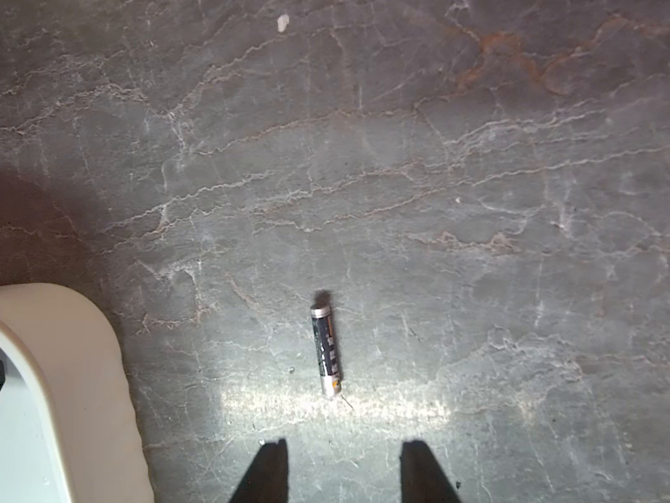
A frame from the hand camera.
<question>Could you work out the distance between the surface at (x=453, y=151) and the surface at (x=527, y=274)?</question>
<answer>6.4 cm</answer>
<question>Roughly how far is the surface at (x=482, y=324) from the surface at (x=519, y=413) in the actual scene?</question>
<answer>4.6 cm</answer>
<question>Estimate how far from the lens the surface at (x=453, y=151) is.</question>
<answer>19.3 cm</answer>
<question>Checking: how far is the surface at (x=293, y=415) from my camera right now?</question>
<answer>23.1 cm</answer>
<question>Measure the surface at (x=562, y=147) to the surface at (x=293, y=415), straight line.</question>
<answer>18.1 cm</answer>
<question>What distance separates the surface at (x=482, y=324) from the camera?</question>
<answer>20.7 cm</answer>
